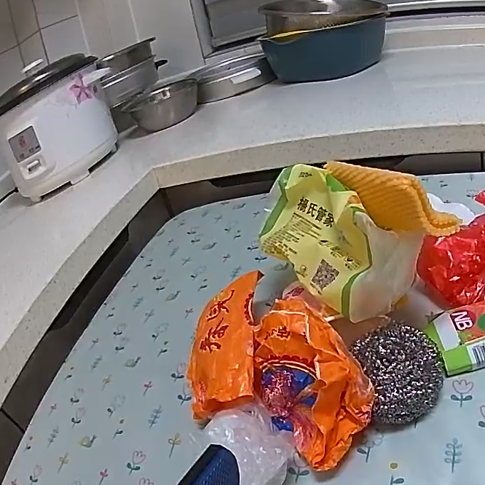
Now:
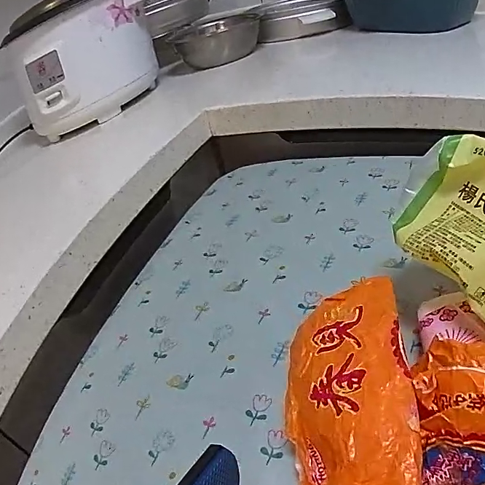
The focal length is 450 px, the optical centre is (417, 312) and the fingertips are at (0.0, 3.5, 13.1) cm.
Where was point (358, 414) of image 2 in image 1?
[219, 350]
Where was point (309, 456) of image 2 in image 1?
[198, 388]
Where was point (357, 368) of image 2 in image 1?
[224, 324]
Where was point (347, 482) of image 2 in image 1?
[210, 391]
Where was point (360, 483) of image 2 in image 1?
[217, 391]
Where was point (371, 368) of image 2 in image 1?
[231, 323]
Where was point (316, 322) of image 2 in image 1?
[209, 305]
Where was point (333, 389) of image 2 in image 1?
[209, 340]
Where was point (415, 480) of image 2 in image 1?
[248, 386]
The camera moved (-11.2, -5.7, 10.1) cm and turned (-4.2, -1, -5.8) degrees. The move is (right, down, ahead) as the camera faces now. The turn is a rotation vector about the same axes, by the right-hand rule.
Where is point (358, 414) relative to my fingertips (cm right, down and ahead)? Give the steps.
In image 1: (219, 350)
Lens distortion: too large to triangulate
Depth by eye ≈ 20.7 cm
Right of the camera = (x - centre x) · depth / focal length = (358 - 417) · 20.7 / 450 = -2.7 cm
Down from the camera = (y - centre y) · depth / focal length = (414 - 312) · 20.7 / 450 = 4.7 cm
From the fingertips = (right, down, depth) - fingertips = (-2.7, 4.7, 20.7) - (0.0, 3.5, 13.1) = (-2.7, 1.2, 7.6) cm
Between the fingers? no
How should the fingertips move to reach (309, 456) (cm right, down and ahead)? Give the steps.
In image 1: (198, 388)
Lens distortion: large, but it has little effect on this depth
With the camera's turn undone = (198, 388) rotated by (4.2, 1, 5.8) degrees = (204, 332)
Parallax in y = 332 - 456 = -124 px
Pixels from centre = 332 - 312 = 20 px
Depth = (focal length · move down - pixels from centre · move ahead) / parallax = (450 · (-5.7) - 20 · 10.1) / (-124) = (-2565 - 202) / (-124) = -2767 / (-124) = 22.3 cm
Right of the camera ≈ -5.7 cm
Down from the camera ≈ 7.5 cm
From the fingertips = (right, down, depth) - fingertips = (-5.7, 7.5, 22.3) - (0.0, 3.5, 13.1) = (-5.7, 4.0, 9.2) cm
Between the fingers? no
